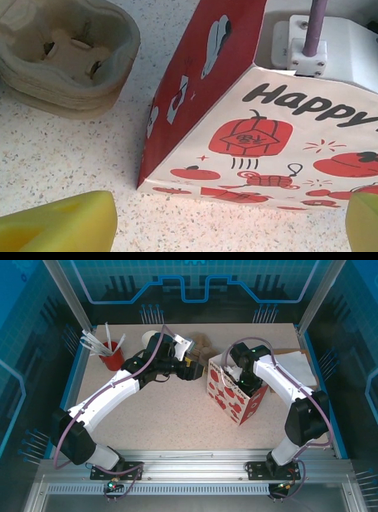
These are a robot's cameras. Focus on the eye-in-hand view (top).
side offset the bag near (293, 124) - Right 1.2 inches.
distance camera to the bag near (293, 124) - 6.4 inches.
